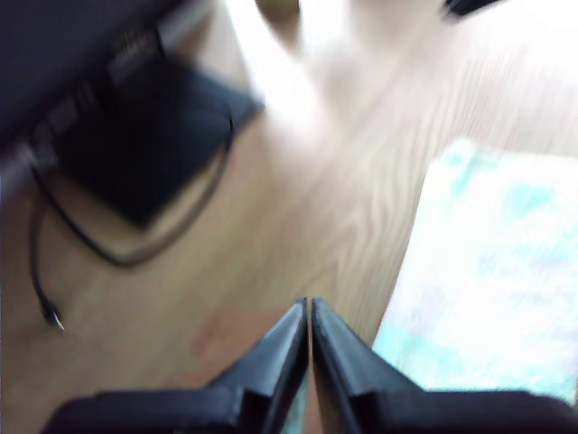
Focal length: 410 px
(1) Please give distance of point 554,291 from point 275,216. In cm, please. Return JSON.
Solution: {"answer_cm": 21.9}
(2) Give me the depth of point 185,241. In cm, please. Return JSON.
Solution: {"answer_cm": 35.5}
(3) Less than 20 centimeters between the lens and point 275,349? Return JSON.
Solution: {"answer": true}
